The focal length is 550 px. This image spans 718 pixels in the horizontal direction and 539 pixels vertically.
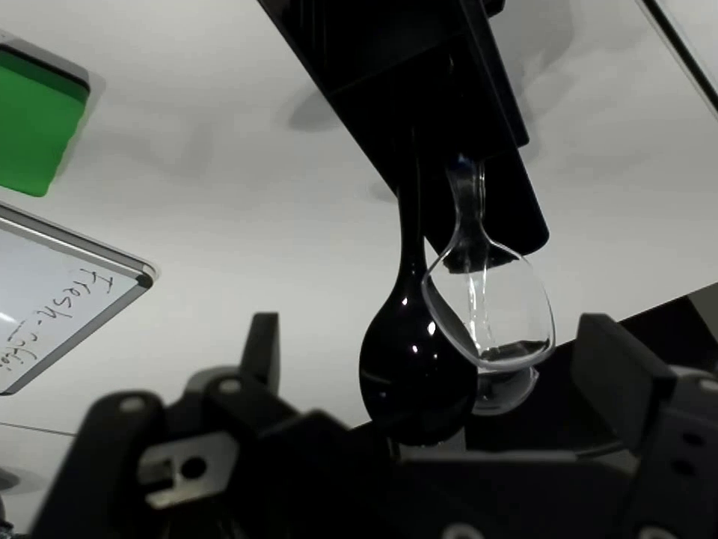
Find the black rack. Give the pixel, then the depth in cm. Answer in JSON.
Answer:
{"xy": [393, 44], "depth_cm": 22.2}

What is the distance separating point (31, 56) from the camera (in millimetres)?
312

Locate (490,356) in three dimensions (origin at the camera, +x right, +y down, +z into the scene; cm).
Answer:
(5.8, 3.9, 24.9)

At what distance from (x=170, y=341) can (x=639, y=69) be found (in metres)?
0.51

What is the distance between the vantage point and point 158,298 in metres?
0.54

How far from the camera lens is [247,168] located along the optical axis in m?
0.40

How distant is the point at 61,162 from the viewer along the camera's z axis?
14.91 inches

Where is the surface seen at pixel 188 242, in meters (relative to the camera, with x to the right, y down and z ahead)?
(-0.149, -0.023, 0.470)

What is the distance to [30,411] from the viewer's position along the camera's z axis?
0.75m

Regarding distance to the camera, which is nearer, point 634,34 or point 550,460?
point 550,460

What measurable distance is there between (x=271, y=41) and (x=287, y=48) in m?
0.01

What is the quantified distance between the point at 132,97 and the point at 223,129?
0.06 meters

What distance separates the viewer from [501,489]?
0.296 ft

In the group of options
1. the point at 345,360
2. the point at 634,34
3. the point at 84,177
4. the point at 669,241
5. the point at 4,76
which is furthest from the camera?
the point at 345,360

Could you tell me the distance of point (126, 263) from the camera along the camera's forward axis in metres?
0.48

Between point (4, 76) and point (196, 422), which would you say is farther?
point (4, 76)

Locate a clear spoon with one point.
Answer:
(505,307)

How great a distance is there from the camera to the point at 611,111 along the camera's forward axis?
399 millimetres

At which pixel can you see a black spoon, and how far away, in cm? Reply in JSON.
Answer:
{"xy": [416, 367], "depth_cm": 25.0}

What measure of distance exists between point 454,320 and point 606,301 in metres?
0.45
